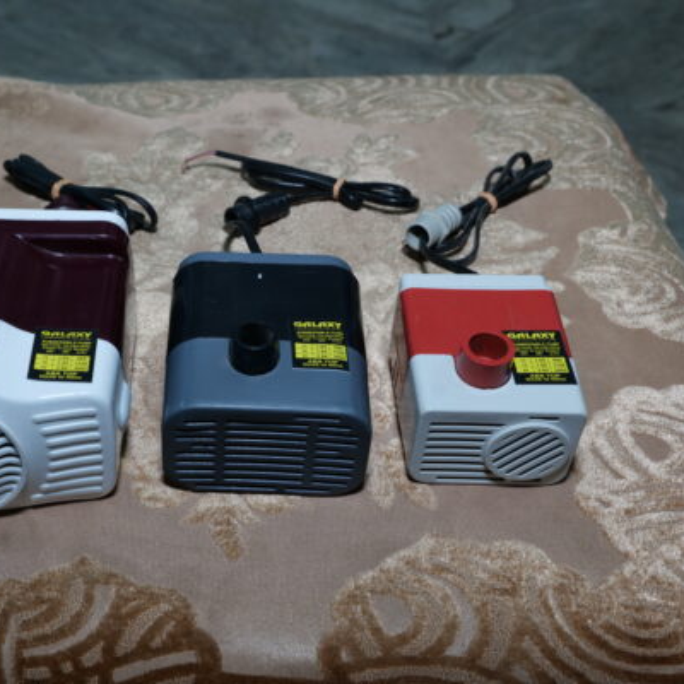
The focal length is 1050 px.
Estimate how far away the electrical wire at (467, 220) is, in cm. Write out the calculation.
Opposite edges: (521, 151), (430, 264)
Actual span ≈ 7.7 cm
Apparent span = √((521 - 430)² + (264 - 151)²) = 145 px
Depth = focal length · actual span / apparent span = 1050 · 7.7 / 145 = 55.8 cm
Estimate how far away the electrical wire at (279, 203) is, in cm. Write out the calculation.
Opposite edges: (185, 163), (419, 208)
Actual span ≈ 12.9 cm
Apparent span = √((419 - 185)² + (208 - 163)²) = 238 px
Depth = focal length · actual span / apparent span = 1050 · 12.9 / 238 = 56.9 cm
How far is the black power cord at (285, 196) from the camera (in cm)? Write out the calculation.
Opposite edges: (186, 163), (419, 208)
Actual span ≈ 12.8 cm
Apparent span = √((419 - 186)² + (208 - 163)²) = 237 px
Depth = focal length · actual span / apparent span = 1050 · 12.8 / 237 = 56.7 cm
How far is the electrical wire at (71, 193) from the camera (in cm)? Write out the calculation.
Opposite edges: (3, 168), (157, 224)
Actual span ≈ 8.9 cm
Apparent span = √((157 - 3)² + (224 - 168)²) = 164 px
Depth = focal length · actual span / apparent span = 1050 · 8.9 / 164 = 57.0 cm
